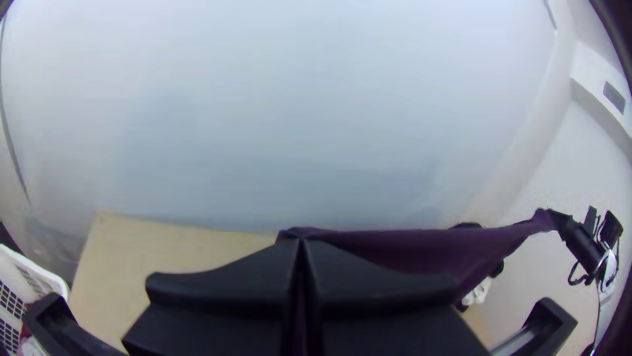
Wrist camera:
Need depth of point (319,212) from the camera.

Approx. 62.5 cm

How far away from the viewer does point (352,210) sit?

Approx. 65.3 cm

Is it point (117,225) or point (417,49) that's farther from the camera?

Point (117,225)

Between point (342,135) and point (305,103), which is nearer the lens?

Point (305,103)

